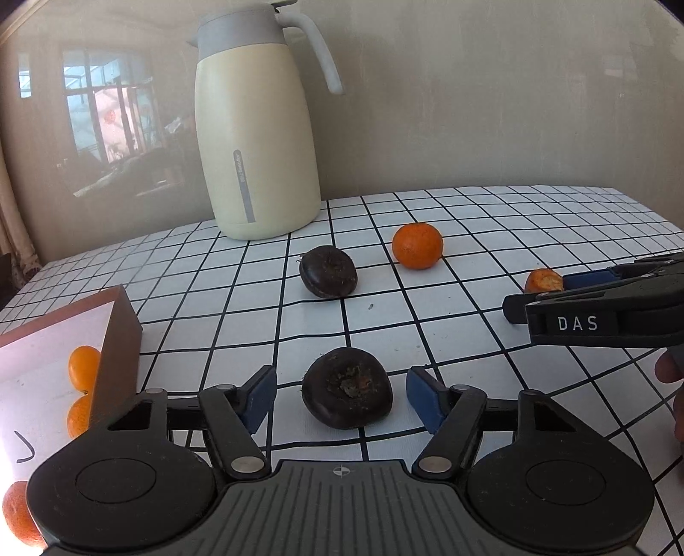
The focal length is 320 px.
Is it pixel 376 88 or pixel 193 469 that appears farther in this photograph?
pixel 376 88

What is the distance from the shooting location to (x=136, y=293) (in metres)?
0.284

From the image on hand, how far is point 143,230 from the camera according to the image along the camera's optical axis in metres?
0.457

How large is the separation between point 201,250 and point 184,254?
22 millimetres

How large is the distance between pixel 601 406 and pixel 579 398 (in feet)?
0.053

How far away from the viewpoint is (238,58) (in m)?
0.238

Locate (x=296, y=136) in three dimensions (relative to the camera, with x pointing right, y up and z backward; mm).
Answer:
(-48, 167, -306)

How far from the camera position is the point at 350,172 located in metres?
0.441

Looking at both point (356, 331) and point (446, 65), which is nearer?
point (356, 331)

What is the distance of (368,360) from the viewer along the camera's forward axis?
0.505 ft

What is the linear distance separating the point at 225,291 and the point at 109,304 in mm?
103

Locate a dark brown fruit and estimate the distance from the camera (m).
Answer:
(347, 394), 0.140 m

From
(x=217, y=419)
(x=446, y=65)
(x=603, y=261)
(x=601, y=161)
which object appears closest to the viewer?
(x=217, y=419)

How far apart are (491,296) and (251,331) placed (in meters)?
0.178

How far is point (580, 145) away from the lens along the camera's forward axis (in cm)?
41.6

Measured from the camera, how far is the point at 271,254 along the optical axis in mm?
313

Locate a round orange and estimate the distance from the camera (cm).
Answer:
(417,246), 24.5 cm

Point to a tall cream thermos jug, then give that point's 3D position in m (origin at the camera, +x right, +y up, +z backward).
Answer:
(257, 141), at (-0.084, 0.152, -0.283)

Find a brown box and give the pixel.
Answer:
(64, 364)

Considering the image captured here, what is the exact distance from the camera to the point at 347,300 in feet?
0.780

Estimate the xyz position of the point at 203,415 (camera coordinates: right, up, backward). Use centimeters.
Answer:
(-4.0, -3.5, -8.2)
